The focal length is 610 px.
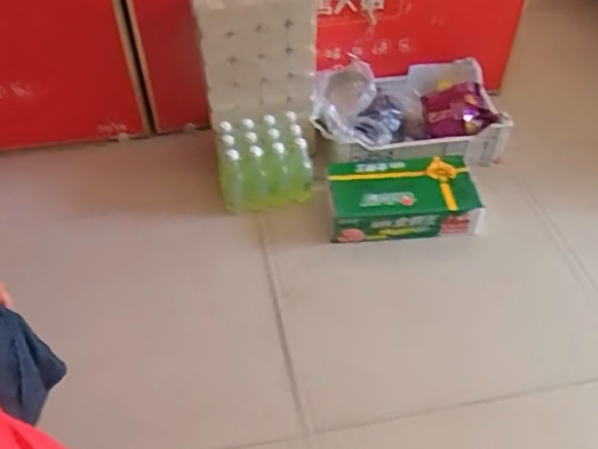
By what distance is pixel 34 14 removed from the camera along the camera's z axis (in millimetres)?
1723

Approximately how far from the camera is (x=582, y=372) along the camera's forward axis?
150.6 cm

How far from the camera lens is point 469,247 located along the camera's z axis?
1.807 meters

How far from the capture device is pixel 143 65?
6.112 ft

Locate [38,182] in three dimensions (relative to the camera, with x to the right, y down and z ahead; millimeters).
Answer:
(-854, -137, 1975)

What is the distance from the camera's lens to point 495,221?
186.0cm

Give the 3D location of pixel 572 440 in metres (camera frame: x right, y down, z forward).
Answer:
(0.616, 0.486, 1.416)

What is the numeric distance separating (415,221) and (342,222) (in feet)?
0.646

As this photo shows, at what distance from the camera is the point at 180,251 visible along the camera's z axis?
1.886 meters

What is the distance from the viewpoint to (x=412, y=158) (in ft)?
5.835

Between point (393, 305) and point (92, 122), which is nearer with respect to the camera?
point (393, 305)

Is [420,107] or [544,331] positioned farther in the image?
[420,107]

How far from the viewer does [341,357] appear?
1571mm

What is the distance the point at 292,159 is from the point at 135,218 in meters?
0.555

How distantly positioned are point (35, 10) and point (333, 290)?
1.163m

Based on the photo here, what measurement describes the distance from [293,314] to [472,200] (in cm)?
57.7

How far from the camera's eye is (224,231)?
182.9 centimetres

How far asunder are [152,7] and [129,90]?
28.8cm

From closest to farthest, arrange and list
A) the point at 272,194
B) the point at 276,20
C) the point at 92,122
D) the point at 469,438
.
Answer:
the point at 469,438 < the point at 276,20 < the point at 272,194 < the point at 92,122

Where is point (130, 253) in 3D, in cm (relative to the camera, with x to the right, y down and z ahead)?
(-53.4, 9.3, 192.1)

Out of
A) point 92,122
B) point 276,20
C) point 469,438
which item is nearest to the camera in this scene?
point 469,438

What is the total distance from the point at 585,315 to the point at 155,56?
1.408 m

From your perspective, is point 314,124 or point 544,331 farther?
point 314,124
